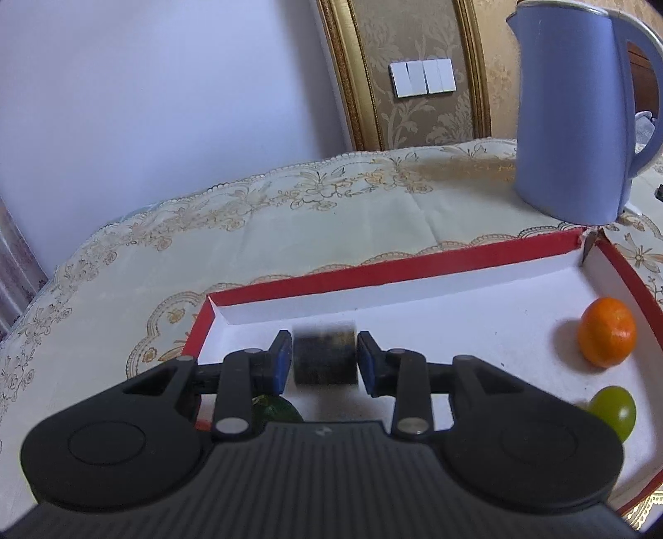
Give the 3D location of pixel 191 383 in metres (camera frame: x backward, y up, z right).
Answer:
(-0.084, -0.037, -0.041)

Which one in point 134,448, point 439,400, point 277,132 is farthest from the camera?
point 277,132

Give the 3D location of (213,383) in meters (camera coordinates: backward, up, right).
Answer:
(-0.091, -0.039, -0.036)

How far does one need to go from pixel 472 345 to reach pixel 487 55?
867 millimetres

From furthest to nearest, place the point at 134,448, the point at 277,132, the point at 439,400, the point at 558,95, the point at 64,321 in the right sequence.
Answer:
the point at 277,132, the point at 64,321, the point at 558,95, the point at 439,400, the point at 134,448

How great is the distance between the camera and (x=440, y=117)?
2.337 ft

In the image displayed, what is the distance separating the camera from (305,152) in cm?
81.0

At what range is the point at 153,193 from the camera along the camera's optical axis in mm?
792

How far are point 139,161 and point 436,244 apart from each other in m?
0.828

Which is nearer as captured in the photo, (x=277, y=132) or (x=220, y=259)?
(x=220, y=259)

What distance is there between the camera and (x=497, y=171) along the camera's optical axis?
1.193 feet

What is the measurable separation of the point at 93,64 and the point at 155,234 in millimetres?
643

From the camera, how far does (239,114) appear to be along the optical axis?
2.384ft

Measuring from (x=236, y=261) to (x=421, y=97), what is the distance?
0.644 meters

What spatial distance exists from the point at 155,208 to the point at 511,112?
101.0 cm

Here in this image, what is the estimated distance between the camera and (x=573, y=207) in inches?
9.36

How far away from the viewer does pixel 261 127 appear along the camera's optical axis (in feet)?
2.477

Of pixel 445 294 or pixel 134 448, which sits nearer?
pixel 134 448

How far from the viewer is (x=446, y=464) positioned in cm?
4.8

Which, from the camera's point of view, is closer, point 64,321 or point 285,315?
point 285,315

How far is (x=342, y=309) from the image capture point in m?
0.225

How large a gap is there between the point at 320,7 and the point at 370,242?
2.006ft

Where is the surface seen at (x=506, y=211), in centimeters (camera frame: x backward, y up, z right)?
(-28.7, 5.5, 19.6)
